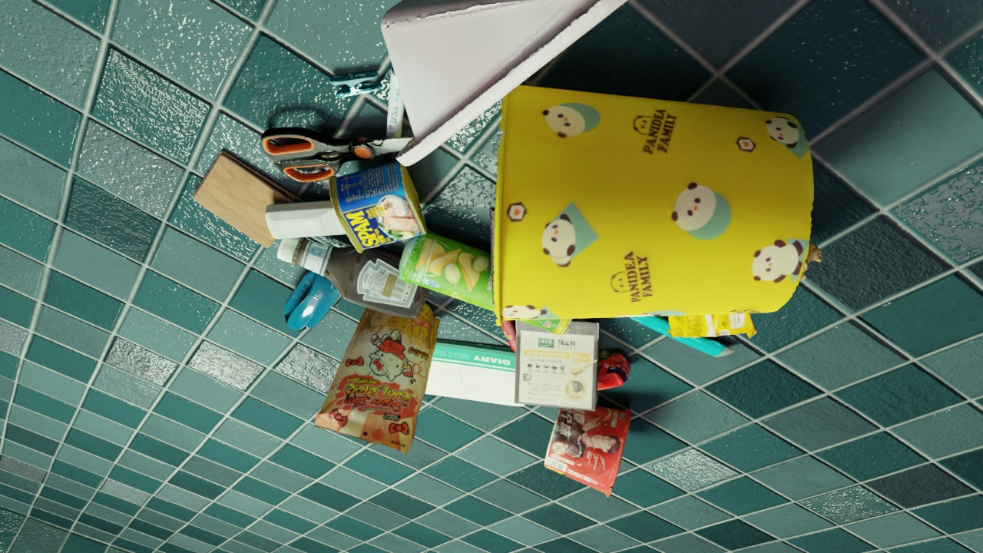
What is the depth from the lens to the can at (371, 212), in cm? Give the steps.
Opposite edges: (337, 217), (418, 196)
Real span across the view ≈ 9.5 cm
Span in pixels = √((418 - 337)² + (217 - 196)²) = 84 px
Focal length ≈ 700 px
Distance from the camera = focal length · real span / span in pixels = 700 · 9.5 / 84 = 79.2 cm
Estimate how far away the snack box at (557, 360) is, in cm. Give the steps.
Opposite edges: (573, 321), (573, 409)
Real span across the view ≈ 12.1 cm
Span in pixels = 409 - 321 = 88 px
Distance from the camera = focal length · real span / span in pixels = 700 · 12.1 / 88 = 96.2 cm
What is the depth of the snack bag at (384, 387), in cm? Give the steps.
Opposite edges: (424, 304), (381, 444)
Real span across the view ≈ 19.9 cm
Span in pixels = √((424 - 381)² + (444 - 304)²) = 146 px
Distance from the camera = focal length · real span / span in pixels = 700 · 19.9 / 146 = 95.4 cm
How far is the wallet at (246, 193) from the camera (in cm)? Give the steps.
Opposite edges: (197, 187), (276, 239)
Real span across the view ≈ 11.8 cm
Span in pixels = √((276 - 197)² + (239 - 187)²) = 95 px
Distance from the camera = focal length · real span / span in pixels = 700 · 11.8 / 95 = 86.9 cm
